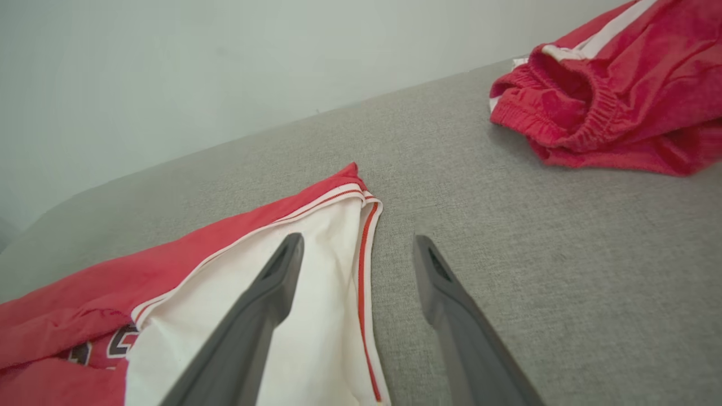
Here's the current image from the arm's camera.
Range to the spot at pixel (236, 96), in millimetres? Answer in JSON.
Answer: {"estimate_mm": 601}
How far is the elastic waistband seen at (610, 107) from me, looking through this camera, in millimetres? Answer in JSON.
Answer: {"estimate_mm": 158}
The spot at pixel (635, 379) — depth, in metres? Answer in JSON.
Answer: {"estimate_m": 0.106}
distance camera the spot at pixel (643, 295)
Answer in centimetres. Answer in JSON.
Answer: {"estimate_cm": 12.3}
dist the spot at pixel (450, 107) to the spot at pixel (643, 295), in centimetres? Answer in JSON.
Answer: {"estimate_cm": 21.0}
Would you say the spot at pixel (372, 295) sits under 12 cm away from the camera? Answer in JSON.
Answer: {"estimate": false}
